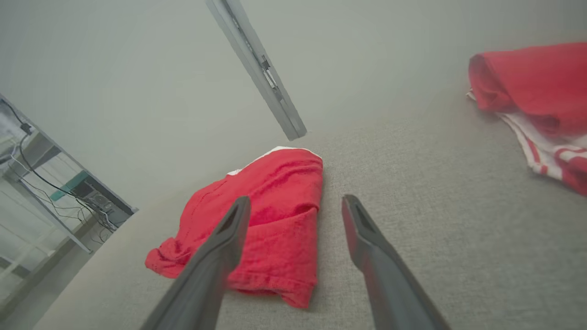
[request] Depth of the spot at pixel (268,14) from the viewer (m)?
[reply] 0.570 meters.
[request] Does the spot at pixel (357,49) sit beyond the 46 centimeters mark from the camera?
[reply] Yep
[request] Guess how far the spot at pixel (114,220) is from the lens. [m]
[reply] Roughly 1.399 meters.
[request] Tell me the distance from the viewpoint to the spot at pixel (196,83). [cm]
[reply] I'd say 70.8 centimeters.
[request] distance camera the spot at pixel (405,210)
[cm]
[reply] 19.4 centimeters or so.
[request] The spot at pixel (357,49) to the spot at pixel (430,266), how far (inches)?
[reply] approx 23.1 inches
